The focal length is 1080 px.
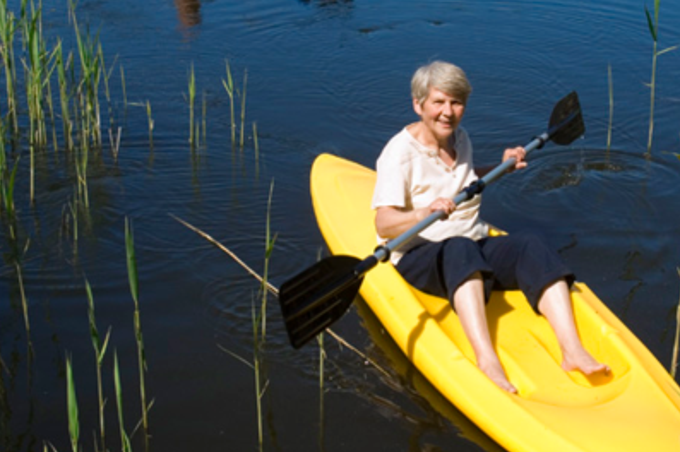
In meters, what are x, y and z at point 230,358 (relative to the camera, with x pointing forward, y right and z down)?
(3.93, -0.39, 0.47)

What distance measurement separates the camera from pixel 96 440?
346 centimetres

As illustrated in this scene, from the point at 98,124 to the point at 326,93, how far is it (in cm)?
170

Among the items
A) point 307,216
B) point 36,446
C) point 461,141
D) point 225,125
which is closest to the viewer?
point 36,446

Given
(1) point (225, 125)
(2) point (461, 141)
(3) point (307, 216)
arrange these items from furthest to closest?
1. (1) point (225, 125)
2. (3) point (307, 216)
3. (2) point (461, 141)

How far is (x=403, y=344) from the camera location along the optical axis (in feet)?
12.5

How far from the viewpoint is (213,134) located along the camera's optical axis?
5850 millimetres

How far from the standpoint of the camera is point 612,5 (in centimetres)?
814

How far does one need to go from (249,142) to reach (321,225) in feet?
4.25

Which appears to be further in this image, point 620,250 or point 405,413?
point 620,250

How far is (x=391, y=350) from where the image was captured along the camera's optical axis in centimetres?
403

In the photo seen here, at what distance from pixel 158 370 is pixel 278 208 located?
1422 mm

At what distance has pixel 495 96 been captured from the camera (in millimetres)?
6560

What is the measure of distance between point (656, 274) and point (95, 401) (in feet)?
7.72

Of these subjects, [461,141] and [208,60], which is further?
[208,60]

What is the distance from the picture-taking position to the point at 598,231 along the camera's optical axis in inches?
194

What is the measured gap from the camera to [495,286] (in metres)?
4.05

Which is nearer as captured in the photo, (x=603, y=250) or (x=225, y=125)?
(x=603, y=250)

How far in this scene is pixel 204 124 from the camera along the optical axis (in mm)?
5884

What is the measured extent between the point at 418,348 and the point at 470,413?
361 millimetres

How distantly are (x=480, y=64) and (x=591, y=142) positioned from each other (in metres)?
1.43

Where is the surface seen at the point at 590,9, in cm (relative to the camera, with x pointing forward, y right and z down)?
(808, 189, -164)

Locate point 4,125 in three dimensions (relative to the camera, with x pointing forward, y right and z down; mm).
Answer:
(5249, -1577, -473)
